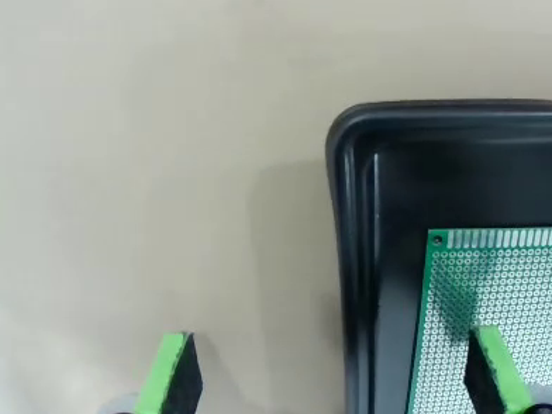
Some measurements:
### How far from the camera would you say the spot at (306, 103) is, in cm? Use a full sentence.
Measured from the camera, the spot at (306, 103) is 13.1 cm away.

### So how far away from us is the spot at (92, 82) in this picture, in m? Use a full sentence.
The range from the camera to the spot at (92, 82) is 0.133 m.

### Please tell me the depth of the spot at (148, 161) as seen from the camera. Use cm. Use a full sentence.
Relative to the camera, the spot at (148, 161) sits at a depth of 14.1 cm.

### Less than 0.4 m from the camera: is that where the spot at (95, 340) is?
yes

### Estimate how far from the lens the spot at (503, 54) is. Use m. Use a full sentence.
The estimated depth of the spot at (503, 54) from the camera is 0.122 m.

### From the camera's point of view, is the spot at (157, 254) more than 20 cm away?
no

